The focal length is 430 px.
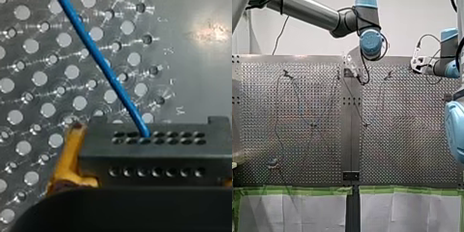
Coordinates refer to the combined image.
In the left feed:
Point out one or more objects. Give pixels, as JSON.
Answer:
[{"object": "blue cable", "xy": [89, 43]}, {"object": "black connector", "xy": [156, 149]}]

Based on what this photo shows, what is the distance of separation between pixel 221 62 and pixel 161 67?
0.150 feet

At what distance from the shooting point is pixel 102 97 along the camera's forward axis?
0.282 meters

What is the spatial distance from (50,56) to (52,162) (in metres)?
0.067

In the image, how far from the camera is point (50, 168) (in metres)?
0.283

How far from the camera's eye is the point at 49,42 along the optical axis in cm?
27.2

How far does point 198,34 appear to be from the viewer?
0.298 metres

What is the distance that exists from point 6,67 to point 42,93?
0.026 metres

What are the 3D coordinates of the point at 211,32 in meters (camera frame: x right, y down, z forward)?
(0.067, -0.059, 0.299)

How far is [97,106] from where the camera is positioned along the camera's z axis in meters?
0.282

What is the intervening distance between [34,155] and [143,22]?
112 mm

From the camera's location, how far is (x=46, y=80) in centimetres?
27.5

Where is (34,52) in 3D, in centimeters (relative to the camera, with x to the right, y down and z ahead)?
(-4.9, -3.9, 27.2)

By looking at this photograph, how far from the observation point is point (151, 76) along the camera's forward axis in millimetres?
295

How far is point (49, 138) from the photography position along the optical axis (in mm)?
281
